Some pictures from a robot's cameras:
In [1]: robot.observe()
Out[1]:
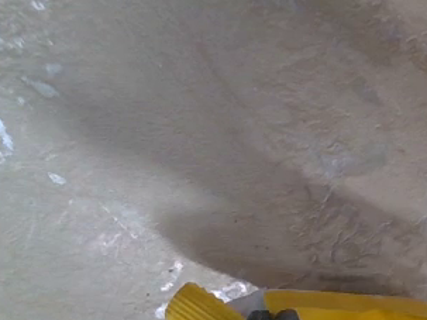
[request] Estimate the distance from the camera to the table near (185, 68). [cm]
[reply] 15.0 centimetres
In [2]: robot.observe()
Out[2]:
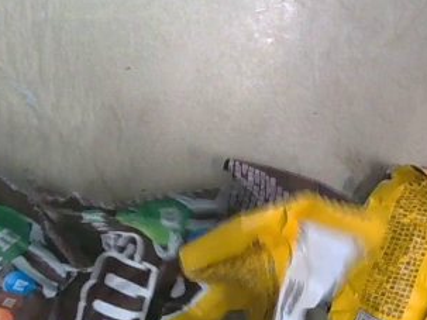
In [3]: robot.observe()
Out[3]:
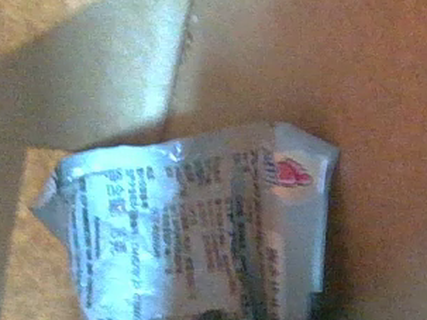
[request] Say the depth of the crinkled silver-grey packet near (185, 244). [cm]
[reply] 15.0 centimetres
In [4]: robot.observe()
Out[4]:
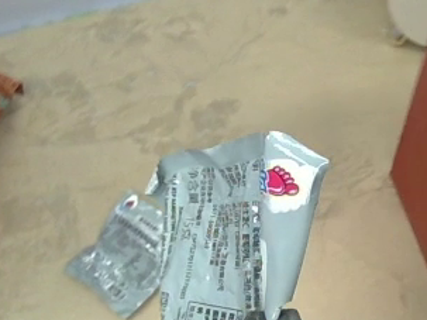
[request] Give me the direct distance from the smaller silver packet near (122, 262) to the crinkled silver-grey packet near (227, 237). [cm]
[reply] 41.4 centimetres
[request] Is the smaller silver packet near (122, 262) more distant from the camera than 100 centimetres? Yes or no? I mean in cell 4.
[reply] No
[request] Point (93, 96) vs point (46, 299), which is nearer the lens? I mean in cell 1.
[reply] Point (93, 96)
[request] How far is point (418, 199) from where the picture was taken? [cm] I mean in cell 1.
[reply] 17.6 centimetres
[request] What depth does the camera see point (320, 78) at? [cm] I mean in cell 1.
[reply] 15.5 centimetres
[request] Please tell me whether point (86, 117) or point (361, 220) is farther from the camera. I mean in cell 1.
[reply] Point (361, 220)
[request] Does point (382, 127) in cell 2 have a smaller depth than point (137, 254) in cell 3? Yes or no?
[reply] No
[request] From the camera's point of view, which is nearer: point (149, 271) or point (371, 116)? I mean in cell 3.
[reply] Point (371, 116)
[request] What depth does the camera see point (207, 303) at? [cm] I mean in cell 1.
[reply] 14.3 centimetres
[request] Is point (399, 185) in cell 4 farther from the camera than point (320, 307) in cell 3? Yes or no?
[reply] Yes
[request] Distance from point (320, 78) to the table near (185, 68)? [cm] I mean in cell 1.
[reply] 3.7 centimetres
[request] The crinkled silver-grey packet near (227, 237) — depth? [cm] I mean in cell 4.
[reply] 15.4 centimetres
